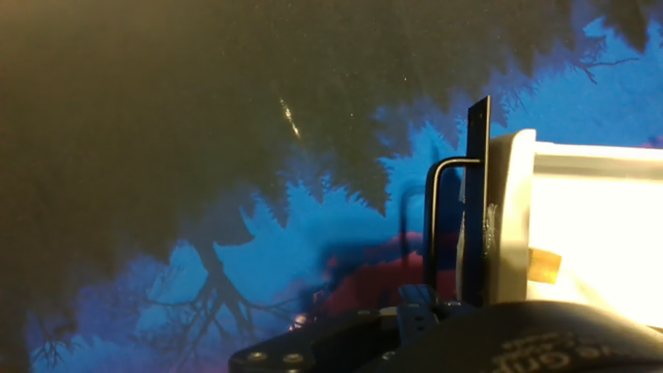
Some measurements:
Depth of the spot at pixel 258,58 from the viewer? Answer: 41.0 cm.
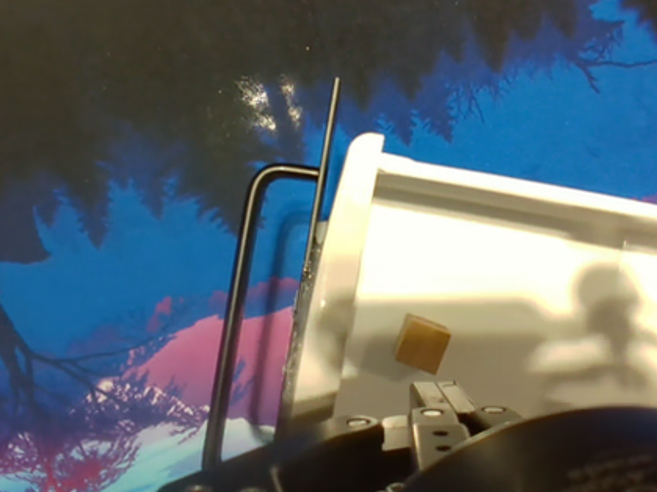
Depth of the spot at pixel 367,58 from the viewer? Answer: 42.2 cm.
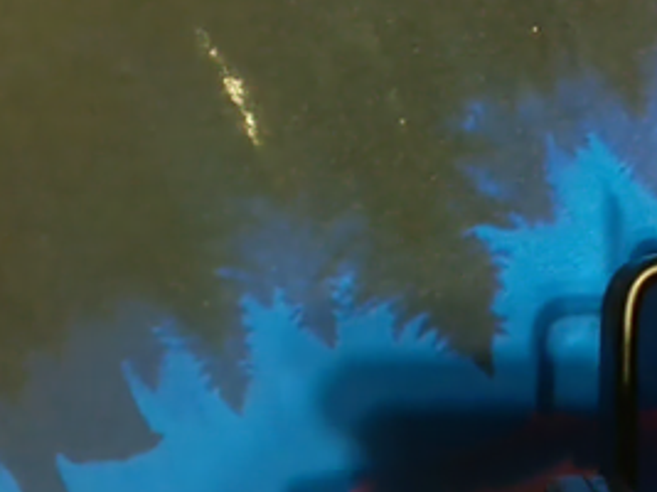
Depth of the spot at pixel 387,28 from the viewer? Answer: 39.2 cm.
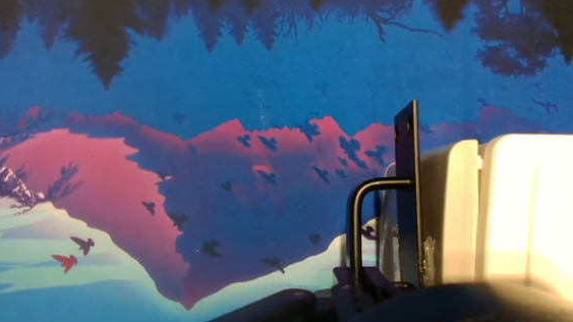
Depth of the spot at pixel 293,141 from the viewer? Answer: 37.7 cm.
